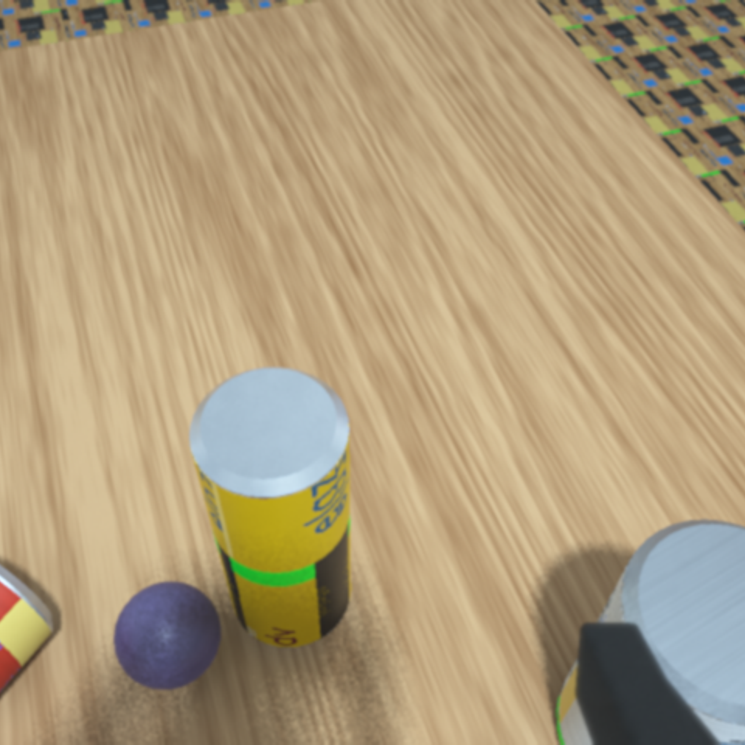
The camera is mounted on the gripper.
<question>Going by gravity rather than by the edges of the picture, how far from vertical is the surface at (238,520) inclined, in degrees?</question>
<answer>0</answer>
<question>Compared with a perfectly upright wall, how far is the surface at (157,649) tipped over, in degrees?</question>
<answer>52</answer>
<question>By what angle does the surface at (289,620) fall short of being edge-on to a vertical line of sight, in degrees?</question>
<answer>0</answer>
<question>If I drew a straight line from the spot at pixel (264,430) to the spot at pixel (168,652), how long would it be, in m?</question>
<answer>0.112</answer>
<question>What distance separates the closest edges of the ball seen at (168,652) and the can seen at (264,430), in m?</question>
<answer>0.007</answer>
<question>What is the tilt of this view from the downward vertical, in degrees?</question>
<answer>39</answer>
